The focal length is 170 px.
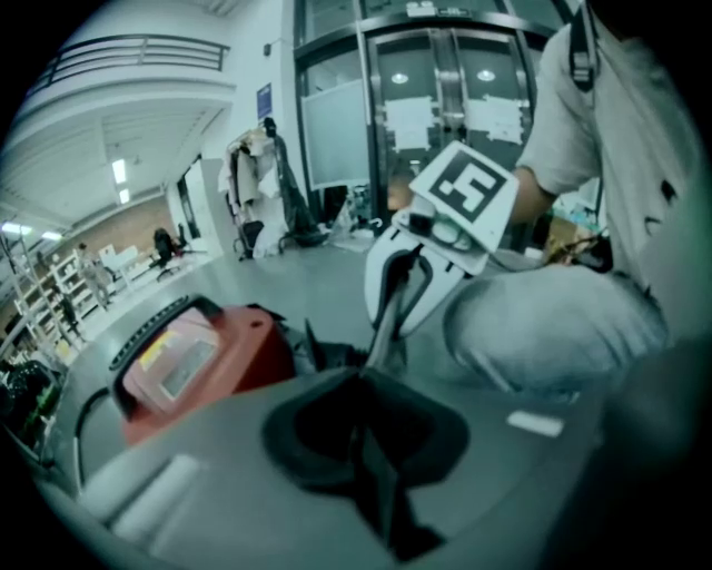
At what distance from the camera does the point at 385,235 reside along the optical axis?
171 millimetres

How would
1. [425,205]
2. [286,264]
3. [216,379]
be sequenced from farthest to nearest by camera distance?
[286,264]
[425,205]
[216,379]

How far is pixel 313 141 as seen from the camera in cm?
169.6

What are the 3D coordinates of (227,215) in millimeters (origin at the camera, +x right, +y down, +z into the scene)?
(-2051, -1097, 2119)

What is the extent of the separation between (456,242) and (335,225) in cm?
157.0

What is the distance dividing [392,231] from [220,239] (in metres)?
3.00

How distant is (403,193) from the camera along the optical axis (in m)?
1.64

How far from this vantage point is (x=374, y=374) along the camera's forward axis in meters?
0.09

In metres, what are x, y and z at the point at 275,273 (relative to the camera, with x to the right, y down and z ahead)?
(-0.677, -0.097, 1.282)

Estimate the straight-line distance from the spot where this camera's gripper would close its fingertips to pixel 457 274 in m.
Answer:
0.11

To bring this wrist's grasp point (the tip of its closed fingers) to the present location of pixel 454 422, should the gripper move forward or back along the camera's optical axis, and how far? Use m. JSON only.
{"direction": "back", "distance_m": 0.070}

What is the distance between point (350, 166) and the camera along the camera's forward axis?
1.74m

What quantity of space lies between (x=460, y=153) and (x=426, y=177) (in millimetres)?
38

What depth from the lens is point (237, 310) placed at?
161 mm

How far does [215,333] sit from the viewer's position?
12.8 centimetres

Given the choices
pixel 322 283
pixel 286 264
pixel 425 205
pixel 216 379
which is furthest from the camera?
pixel 286 264

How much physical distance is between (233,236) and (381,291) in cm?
300.5

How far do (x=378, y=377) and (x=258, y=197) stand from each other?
89.58 inches

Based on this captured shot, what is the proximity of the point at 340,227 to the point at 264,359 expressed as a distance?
155.8 cm

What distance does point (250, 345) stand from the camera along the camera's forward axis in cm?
11.1

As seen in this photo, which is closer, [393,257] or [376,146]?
[393,257]

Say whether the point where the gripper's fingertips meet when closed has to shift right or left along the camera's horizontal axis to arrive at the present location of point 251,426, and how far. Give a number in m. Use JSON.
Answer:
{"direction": "left", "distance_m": 0.039}

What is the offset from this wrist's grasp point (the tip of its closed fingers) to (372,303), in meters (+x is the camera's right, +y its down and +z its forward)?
(0.007, -0.034, 0.062)

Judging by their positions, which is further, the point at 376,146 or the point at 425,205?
the point at 376,146

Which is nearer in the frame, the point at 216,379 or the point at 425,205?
the point at 216,379

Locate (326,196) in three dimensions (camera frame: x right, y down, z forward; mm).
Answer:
(-452, -1270, 2204)

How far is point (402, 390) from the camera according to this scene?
0.223 ft
